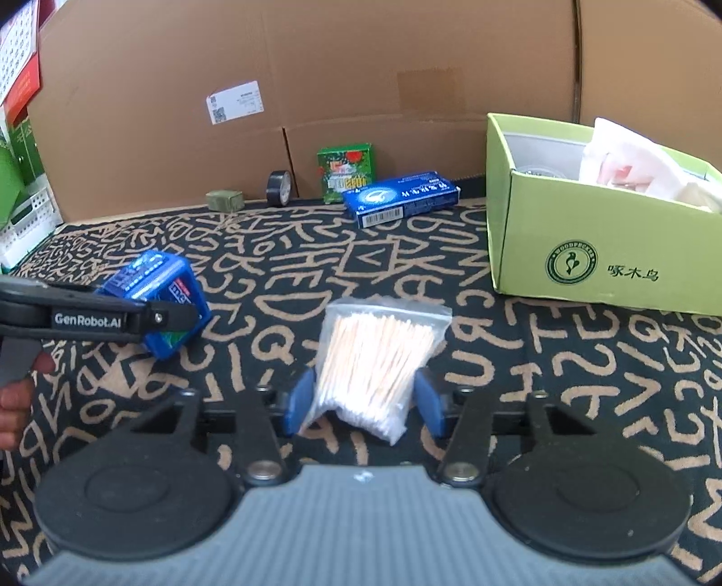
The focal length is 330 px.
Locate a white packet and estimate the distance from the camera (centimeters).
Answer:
(632, 162), 16.9 centimeters

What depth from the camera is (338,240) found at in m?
0.294

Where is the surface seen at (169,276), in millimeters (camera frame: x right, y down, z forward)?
(-120, -9, 183)

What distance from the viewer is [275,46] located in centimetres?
28.5

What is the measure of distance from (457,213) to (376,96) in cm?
15.1

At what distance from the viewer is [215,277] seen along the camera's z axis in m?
0.266

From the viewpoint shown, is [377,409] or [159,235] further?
[159,235]

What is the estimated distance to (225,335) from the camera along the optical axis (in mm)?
209

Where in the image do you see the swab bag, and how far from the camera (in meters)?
(377, 361), 0.137 meters

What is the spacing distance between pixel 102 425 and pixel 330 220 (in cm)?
27.1

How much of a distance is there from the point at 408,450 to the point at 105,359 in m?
0.226

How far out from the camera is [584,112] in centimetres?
26.2

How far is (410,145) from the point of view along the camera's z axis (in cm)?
33.8

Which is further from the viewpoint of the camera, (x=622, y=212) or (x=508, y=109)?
(x=508, y=109)

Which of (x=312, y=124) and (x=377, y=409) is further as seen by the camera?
(x=312, y=124)

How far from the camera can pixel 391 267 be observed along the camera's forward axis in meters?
0.251

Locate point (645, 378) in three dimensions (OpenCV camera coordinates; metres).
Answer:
(0.163, 0.050, 0.138)

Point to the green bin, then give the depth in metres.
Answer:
(600,253), 0.166 metres

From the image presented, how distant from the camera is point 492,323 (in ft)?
0.639
